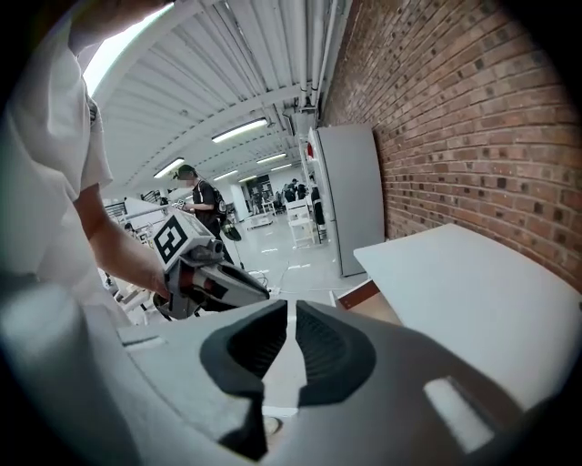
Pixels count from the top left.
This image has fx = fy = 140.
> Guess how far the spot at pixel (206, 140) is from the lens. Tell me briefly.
Around 2.80 meters.
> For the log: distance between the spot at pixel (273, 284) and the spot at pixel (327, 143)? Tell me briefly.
It comes to 1.66 meters.
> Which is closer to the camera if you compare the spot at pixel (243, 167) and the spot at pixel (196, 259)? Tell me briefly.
Pretty sure it's the spot at pixel (196, 259).
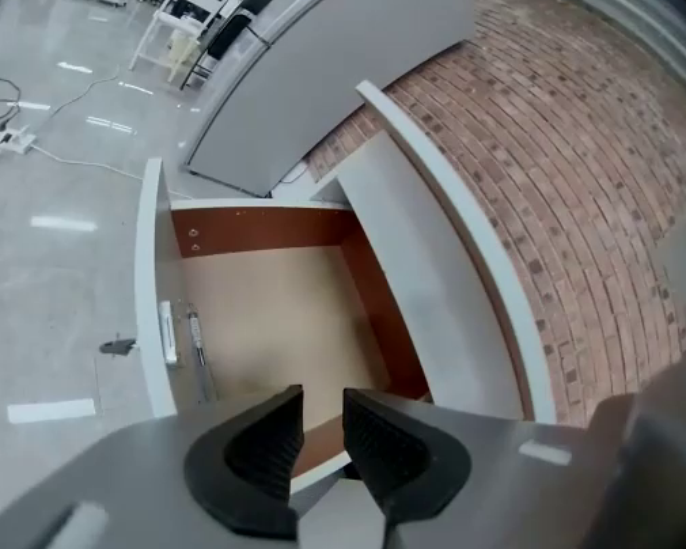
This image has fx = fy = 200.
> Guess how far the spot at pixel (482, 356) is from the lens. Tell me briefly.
Around 0.15 meters.
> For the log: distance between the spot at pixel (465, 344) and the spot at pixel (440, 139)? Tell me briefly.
It comes to 0.89 meters.
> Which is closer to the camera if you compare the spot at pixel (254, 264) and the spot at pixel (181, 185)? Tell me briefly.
Pretty sure it's the spot at pixel (254, 264).
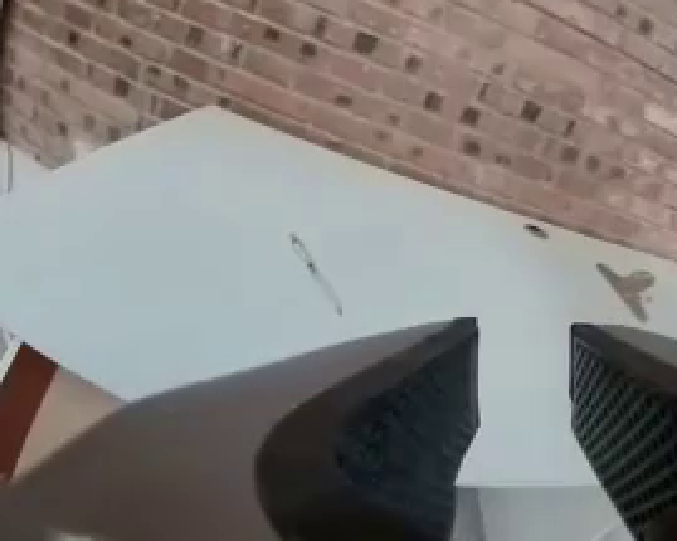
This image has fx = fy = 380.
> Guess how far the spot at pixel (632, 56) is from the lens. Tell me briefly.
Around 0.54 meters.
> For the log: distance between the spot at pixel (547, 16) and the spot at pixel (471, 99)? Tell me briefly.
It comes to 0.24 meters.
